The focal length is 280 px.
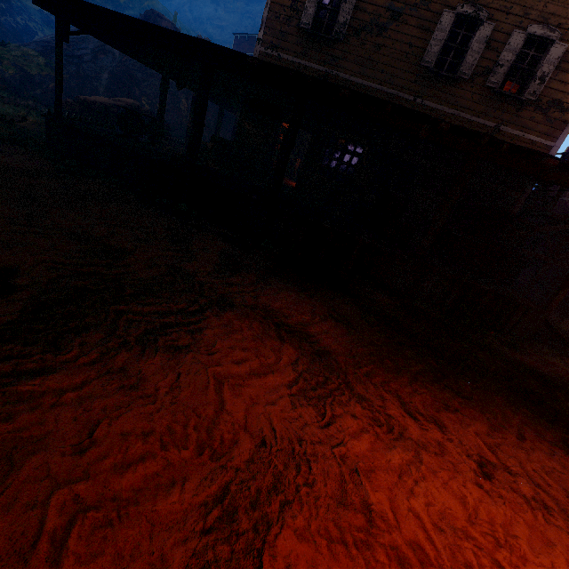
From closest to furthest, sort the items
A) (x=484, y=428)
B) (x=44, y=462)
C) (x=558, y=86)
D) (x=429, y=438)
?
(x=44, y=462) < (x=429, y=438) < (x=484, y=428) < (x=558, y=86)

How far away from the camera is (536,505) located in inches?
107

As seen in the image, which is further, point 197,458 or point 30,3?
point 30,3

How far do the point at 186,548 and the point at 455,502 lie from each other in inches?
88.3

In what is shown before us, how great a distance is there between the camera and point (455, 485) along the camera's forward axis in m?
2.62

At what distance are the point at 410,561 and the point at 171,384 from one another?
7.32ft

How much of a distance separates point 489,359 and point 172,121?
23787 mm

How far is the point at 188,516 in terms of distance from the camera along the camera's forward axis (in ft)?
5.82

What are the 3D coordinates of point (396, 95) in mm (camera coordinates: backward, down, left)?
(-9125, -6060, -3579)

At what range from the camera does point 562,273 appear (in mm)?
11375

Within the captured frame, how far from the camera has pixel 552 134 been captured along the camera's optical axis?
27.9 ft

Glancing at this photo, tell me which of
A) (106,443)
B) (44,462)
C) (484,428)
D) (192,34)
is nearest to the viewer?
(44,462)

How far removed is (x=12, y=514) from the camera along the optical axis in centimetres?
153

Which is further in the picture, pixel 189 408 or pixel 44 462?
pixel 189 408

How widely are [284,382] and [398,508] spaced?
1424mm

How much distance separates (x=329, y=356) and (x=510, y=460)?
225 cm

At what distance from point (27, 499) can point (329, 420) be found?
7.44ft

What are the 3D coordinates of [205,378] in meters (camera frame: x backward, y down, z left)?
(-2.79, 0.92, 0.77)

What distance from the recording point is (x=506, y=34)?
26.4 feet

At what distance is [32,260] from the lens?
351 centimetres

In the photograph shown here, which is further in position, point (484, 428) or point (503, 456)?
point (484, 428)

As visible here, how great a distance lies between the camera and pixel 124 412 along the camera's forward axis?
221cm

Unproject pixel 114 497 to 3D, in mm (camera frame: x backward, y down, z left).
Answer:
(-1744, 1305, 1044)
